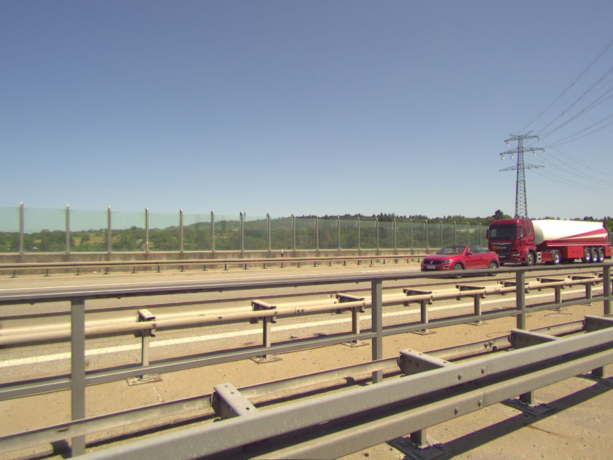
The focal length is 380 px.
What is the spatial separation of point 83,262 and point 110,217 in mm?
2952

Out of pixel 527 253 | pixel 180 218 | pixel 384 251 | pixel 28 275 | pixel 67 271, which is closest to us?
pixel 28 275

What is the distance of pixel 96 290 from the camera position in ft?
39.0

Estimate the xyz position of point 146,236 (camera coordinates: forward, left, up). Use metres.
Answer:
(21.60, 9.35, -0.36)

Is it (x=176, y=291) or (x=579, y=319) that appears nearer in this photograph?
(x=579, y=319)

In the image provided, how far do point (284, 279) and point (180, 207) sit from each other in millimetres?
10103

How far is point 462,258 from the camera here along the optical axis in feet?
61.4

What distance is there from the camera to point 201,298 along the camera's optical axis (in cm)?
996

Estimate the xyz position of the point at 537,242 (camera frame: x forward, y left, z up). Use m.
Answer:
(28.25, -16.84, -0.89)

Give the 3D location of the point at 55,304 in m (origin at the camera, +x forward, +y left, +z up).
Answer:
(9.11, 6.24, -1.78)

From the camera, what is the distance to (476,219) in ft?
129

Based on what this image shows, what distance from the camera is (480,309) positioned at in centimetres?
765

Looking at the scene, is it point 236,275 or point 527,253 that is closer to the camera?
point 236,275

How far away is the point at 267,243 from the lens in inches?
1019

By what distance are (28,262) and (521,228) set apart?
1282 inches

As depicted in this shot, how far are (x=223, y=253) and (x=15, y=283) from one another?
11.3m

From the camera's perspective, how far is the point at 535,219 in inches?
1127

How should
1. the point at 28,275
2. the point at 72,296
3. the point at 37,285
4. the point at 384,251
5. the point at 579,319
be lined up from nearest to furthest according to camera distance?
1. the point at 579,319
2. the point at 72,296
3. the point at 37,285
4. the point at 28,275
5. the point at 384,251

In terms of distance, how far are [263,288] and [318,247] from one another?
1616cm

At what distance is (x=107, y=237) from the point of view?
2042 centimetres

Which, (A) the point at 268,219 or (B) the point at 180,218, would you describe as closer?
(B) the point at 180,218

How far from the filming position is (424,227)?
34639 mm

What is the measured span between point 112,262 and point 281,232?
143 ft
